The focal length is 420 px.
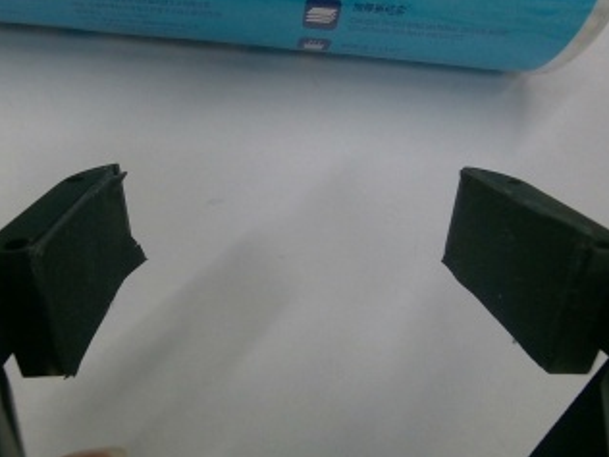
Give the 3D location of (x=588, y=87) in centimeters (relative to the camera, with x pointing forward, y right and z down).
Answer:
(20.1, 12.8, -6.4)

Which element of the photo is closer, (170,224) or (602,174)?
(170,224)

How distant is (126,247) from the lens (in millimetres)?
99

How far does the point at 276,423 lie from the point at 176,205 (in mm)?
80

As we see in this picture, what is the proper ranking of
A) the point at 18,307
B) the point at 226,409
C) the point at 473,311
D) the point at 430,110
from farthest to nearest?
the point at 430,110 > the point at 473,311 > the point at 226,409 > the point at 18,307

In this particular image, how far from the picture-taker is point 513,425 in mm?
141

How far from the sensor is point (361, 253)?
15.3cm

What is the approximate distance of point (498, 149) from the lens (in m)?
0.180

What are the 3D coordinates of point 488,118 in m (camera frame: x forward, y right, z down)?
(0.185, 0.078, -0.047)

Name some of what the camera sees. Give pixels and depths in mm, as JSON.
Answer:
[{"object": "roll", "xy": [263, 27], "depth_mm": 156}]

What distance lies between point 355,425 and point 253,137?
4.22 inches

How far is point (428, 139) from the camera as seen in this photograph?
17.6 centimetres

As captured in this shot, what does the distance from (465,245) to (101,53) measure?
15.5cm

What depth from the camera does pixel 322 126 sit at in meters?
0.169

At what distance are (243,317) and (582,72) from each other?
0.191 m

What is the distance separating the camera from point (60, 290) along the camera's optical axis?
2.75 inches

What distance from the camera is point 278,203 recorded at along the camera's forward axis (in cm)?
15.4

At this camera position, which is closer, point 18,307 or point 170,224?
point 18,307
